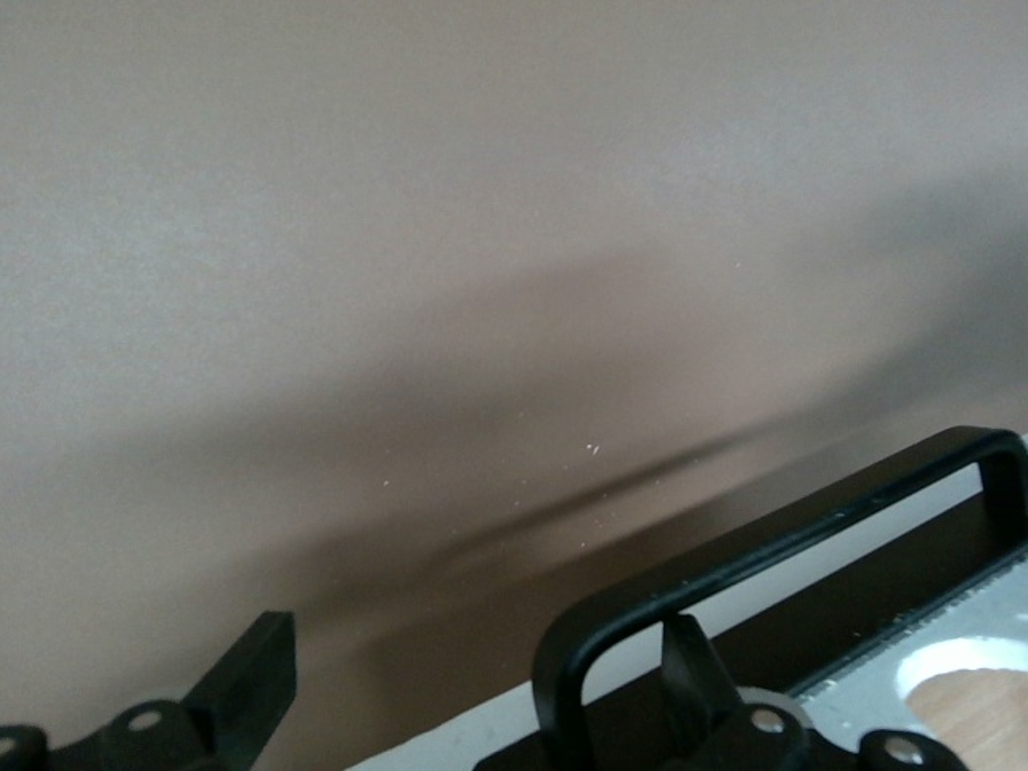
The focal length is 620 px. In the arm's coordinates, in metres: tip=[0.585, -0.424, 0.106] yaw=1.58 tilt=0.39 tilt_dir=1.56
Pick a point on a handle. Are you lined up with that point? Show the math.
Handle: pixel (636, 603)
Spot straight below the gripper: (394, 513)
Gap right in the image ≈ 0.035 m
Gap up in the image ≈ 0.009 m (measured parallel to the ground, though from here the point appears below the landing spot)
Image right, in the arm's axes = (cos(yaw), sin(yaw)) = (cos(1.58), sin(1.58)) = (-0.009, 1.000)
Image up, in the arm's axes = (-sin(yaw), cos(yaw)) = (-1.000, -0.009)
Move = gap right × image right + gap up × image up = 0.035 × (-0.009, 1.000) + 0.009 × (-1.000, -0.009) = (-0.009, 0.035) m
New position = tip + move = (0.585, -0.424) + (-0.009, 0.035) = (0.576, -0.389) m
Distance to move = √((-0.009)² + 0.035²) = 0.036 m
Lined up (within 0.02 m)? 0.036 ≥ 0.02, so no
